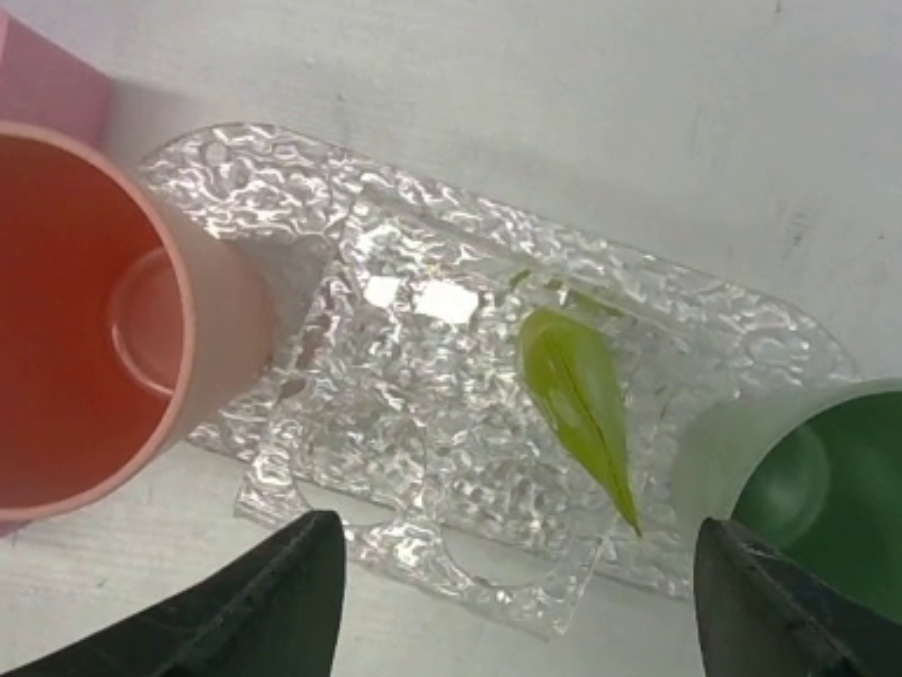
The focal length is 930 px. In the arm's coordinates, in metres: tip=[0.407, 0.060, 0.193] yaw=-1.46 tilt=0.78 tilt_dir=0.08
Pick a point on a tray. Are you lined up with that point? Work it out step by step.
Tray: at (399, 406)
Spot straight below the gripper: (506, 428)
Offset right in the picture ≈ -0.038 m
Offset up in the picture ≈ 0.007 m
Picture right, in the arm's axes = (cos(yaw), sin(yaw)) = (cos(-1.46), sin(-1.46)) = (0.111, -0.994)
Picture up, in the arm's axes = (-sin(yaw), cos(yaw)) = (0.994, 0.111)
Move = offset right * picture right + offset up * picture up = -0.038 * (0.111, -0.994) + 0.007 * (0.994, 0.111) = (0.003, 0.039) m
New position = tip + move = (0.407, 0.060) + (0.003, 0.039) = (0.410, 0.099) m
Distance to move = sqrt(0.003^2 + 0.039^2) = 0.039 m
Lined up (within 0.02 m)? 0.039 >= 0.02, so no
